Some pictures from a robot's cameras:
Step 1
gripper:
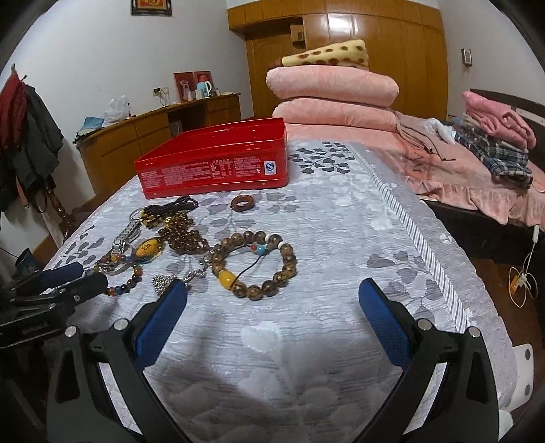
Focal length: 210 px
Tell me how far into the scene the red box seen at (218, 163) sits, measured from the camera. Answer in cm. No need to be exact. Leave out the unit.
27

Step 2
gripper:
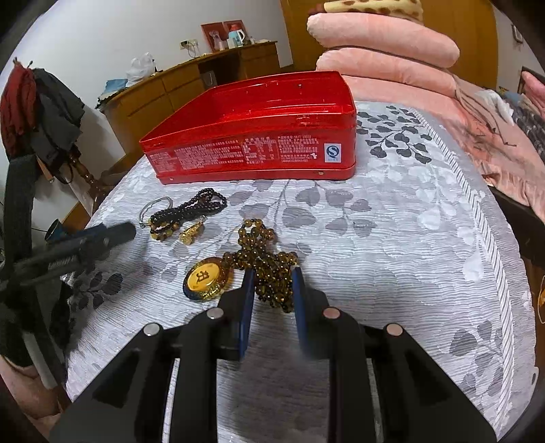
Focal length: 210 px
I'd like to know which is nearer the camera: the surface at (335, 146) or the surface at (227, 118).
surface at (335, 146)

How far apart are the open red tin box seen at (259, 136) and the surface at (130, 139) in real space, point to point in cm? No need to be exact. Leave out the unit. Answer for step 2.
164

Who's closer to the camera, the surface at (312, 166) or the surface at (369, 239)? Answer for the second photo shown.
surface at (369, 239)

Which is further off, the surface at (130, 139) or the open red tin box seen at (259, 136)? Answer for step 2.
surface at (130, 139)

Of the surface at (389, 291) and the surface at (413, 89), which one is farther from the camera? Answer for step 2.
surface at (413, 89)

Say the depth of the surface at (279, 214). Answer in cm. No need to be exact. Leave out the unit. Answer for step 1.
24

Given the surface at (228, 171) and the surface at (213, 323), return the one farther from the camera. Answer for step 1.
surface at (228, 171)

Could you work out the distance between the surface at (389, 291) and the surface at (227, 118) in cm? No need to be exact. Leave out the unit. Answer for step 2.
40

